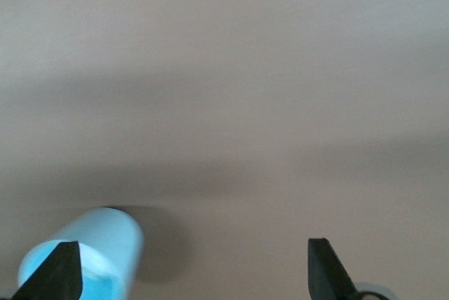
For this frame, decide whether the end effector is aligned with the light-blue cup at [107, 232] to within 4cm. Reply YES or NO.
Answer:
NO
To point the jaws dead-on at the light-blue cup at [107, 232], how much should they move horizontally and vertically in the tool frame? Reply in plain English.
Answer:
You'd move 8.2cm to the left and 6.4cm down.
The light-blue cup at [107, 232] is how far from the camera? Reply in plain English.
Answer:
About 31.7cm.
